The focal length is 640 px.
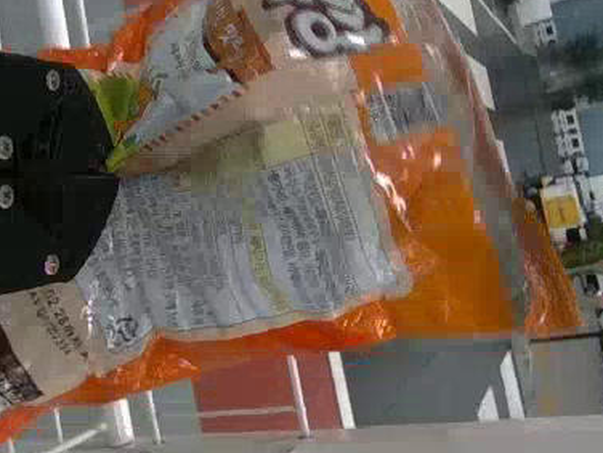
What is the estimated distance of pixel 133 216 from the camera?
0.188 m

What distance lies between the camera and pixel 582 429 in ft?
0.713

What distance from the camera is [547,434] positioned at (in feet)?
0.729

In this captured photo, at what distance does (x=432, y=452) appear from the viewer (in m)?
0.242

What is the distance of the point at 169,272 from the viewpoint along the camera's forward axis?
18.8 cm
